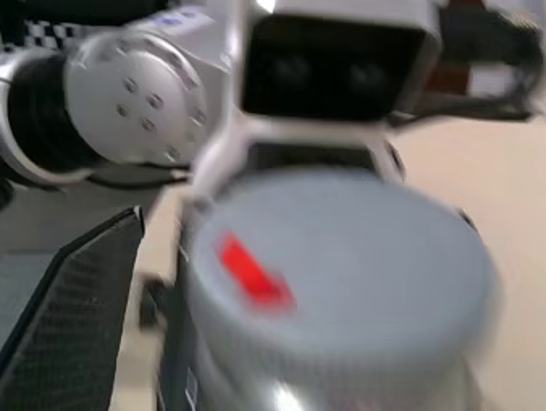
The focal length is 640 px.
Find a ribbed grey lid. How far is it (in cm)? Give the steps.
Location: (357, 264)
Endpoints: (189, 275), (493, 275)
Span in pixels = 493 - 189 = 304 px
Real span ~ 4.4 cm
Distance from the camera = focal length * real span / span in pixels = 640 * 4.4 / 304 = 9.3 cm
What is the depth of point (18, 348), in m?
0.063
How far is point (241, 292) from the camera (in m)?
0.083
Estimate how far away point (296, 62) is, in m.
0.137
